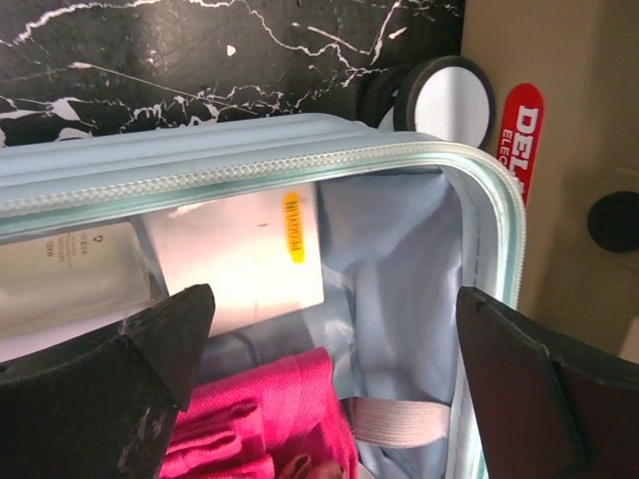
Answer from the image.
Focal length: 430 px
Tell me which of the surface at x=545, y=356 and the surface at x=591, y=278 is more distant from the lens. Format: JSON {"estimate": "surface at x=591, y=278"}
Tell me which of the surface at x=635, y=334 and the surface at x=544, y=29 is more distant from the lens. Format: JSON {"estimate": "surface at x=544, y=29"}
